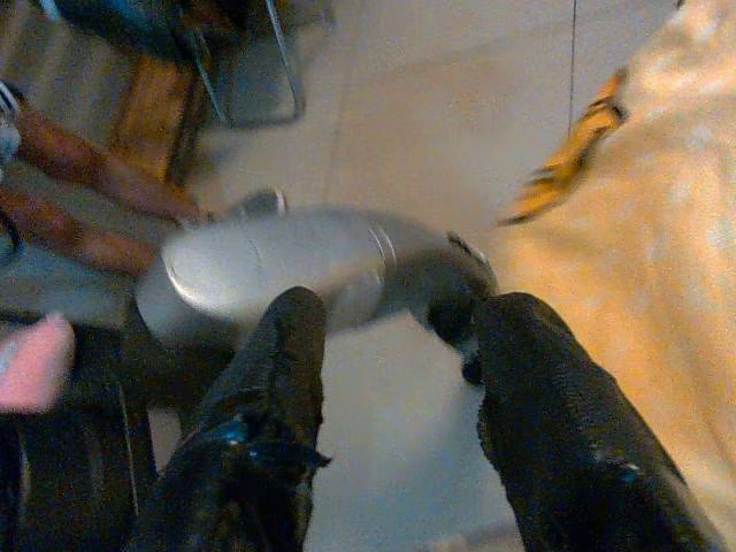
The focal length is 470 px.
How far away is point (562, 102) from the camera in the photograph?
0.863 meters

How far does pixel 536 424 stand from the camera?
2.65 inches

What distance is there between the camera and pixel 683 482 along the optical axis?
57 millimetres

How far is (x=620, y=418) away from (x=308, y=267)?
0.224 meters

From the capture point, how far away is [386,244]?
0.318 metres

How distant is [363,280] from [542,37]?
843 millimetres

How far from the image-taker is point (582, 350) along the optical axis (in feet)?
0.243

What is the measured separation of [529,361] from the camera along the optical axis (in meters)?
0.073

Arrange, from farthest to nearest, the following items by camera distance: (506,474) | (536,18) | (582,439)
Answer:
(536,18) > (506,474) > (582,439)

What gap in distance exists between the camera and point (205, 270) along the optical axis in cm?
24.1

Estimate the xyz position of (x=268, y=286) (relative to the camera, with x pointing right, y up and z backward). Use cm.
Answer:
(-5.6, -0.8, -25.1)

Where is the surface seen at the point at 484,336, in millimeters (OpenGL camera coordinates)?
(23, -13, -95)

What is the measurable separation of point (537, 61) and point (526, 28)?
85 millimetres

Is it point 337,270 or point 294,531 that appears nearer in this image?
point 294,531

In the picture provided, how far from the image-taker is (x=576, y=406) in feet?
0.205

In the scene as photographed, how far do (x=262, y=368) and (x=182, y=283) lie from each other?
18.1 cm

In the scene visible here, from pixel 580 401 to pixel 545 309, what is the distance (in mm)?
27

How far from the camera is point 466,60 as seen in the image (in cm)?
98.3

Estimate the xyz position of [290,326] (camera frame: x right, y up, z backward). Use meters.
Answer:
(-0.014, -0.010, -0.082)

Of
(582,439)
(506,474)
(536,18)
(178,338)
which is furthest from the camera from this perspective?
(536,18)

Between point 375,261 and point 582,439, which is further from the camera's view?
point 375,261

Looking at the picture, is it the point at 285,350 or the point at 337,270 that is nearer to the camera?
the point at 285,350
